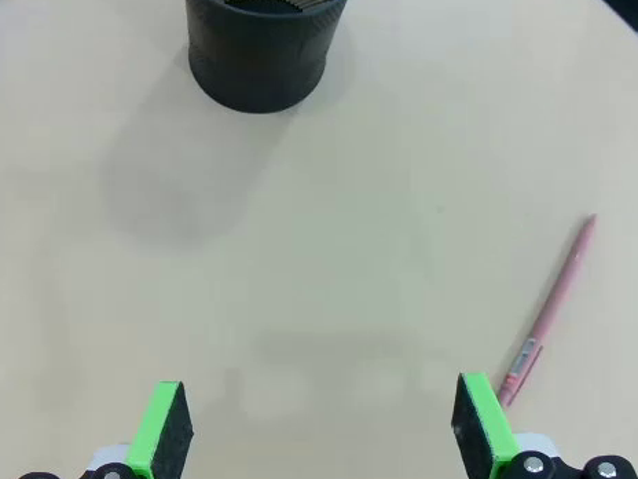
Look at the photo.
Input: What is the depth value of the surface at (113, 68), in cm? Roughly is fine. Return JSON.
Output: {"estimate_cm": 27}
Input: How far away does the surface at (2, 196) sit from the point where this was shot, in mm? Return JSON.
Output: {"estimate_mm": 247}
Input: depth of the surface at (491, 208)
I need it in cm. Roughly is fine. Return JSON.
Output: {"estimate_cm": 29}
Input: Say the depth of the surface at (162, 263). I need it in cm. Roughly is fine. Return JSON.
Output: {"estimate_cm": 26}
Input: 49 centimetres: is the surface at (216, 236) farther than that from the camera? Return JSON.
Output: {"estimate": false}
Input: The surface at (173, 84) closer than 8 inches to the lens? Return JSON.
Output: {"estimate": false}
